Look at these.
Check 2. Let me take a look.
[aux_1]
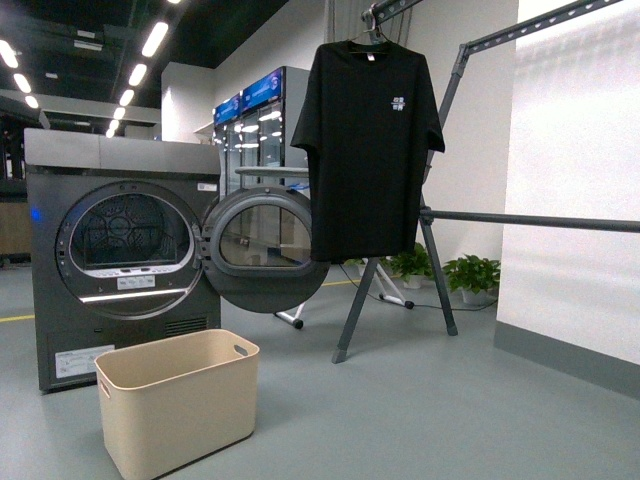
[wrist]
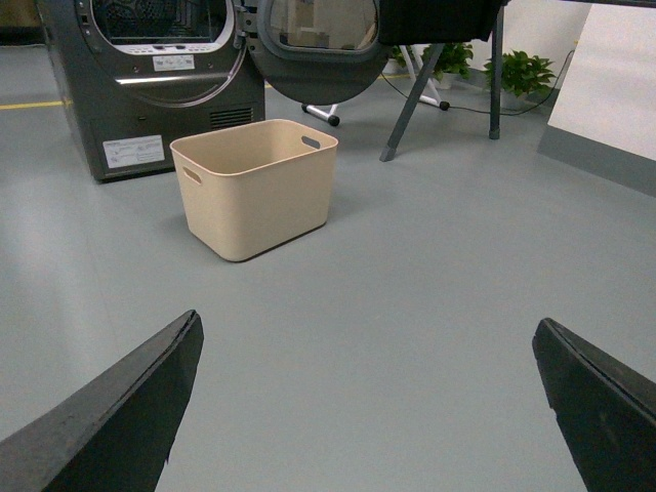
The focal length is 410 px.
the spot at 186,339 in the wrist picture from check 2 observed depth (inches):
3.5
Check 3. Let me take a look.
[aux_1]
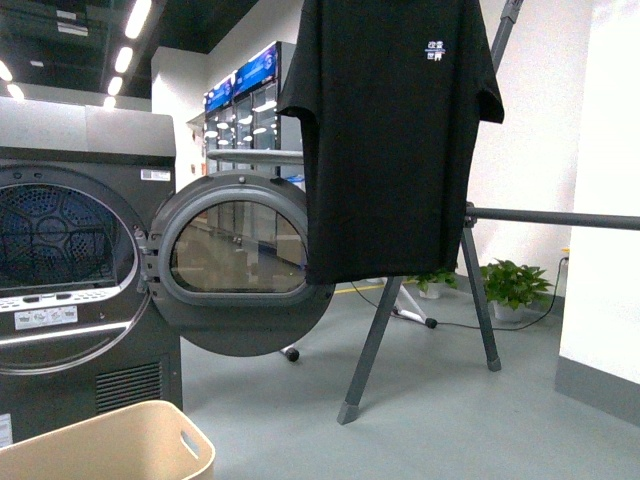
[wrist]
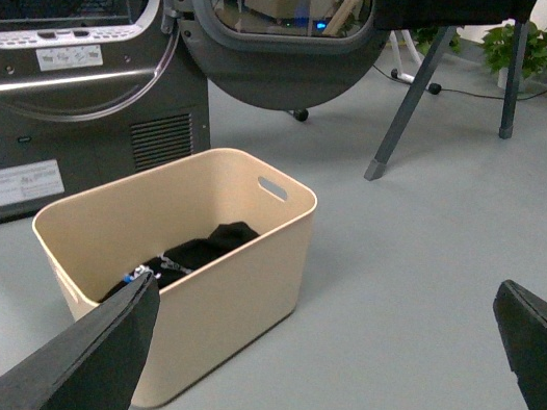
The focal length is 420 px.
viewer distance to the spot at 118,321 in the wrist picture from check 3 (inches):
3.2
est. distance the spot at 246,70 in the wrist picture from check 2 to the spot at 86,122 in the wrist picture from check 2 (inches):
20.6
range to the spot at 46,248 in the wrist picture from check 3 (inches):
22.3
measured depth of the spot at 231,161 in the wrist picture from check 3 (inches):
32.5
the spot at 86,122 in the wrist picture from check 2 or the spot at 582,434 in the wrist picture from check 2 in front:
spot at 582,434 in the wrist picture from check 2
